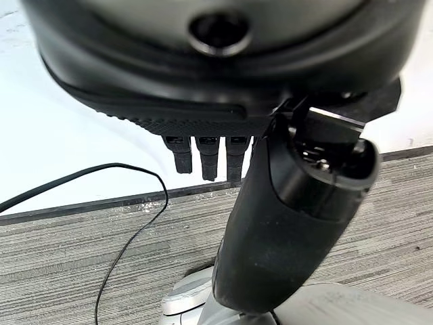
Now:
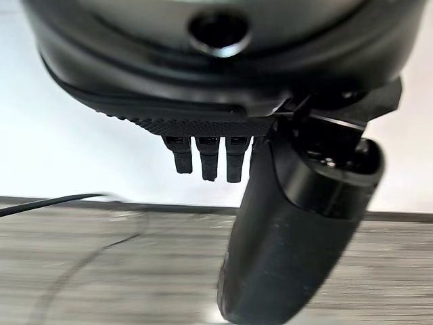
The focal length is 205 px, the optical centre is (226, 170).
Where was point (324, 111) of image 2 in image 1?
on the gripper
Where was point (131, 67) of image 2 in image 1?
on the gripper
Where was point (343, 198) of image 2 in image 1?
on the gripper
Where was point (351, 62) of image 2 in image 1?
on the gripper
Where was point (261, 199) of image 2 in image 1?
on the gripper
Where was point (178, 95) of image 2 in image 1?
on the gripper
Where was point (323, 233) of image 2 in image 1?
on the gripper
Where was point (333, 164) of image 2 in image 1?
on the gripper
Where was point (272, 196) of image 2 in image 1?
on the gripper
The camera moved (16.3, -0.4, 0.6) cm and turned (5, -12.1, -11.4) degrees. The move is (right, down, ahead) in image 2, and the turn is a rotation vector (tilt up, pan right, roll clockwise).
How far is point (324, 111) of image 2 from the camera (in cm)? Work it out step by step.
In image 1: it moves with the camera, so can't triangulate
Depth ≈ 5.7 cm
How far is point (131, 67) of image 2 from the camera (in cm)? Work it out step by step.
In image 1: it moves with the camera, so can't triangulate
Depth ≈ 5.2 cm
